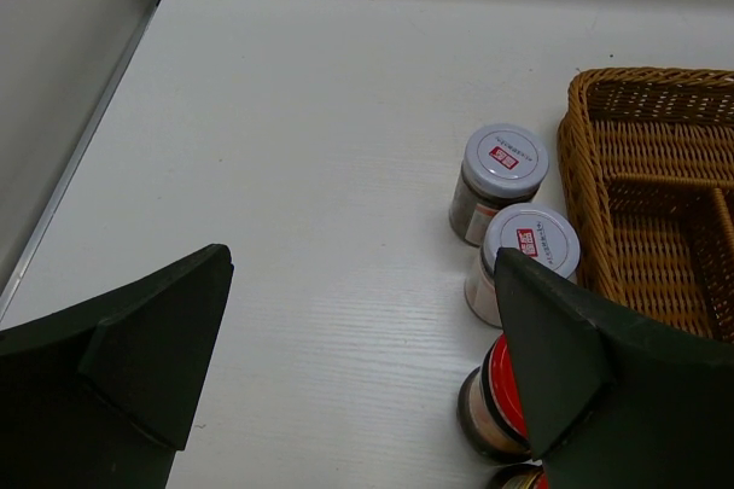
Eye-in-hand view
The approach depth from the fingertips to the grey-lidded jar at [505, 163] is about 15.8 cm.
The side of the gripper that the red-lidded jar at [489, 411] is on is the right.
The along-axis distance from the fingertips to the wicker tray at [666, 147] works out to 25.3 cm.
With respect to the gripper tips, the lateral displacement of the grey-lidded jar at [505, 163] is 9.7 cm to the right.
The range from the camera to the red-lidded jar at [489, 411] is 24.7 cm.
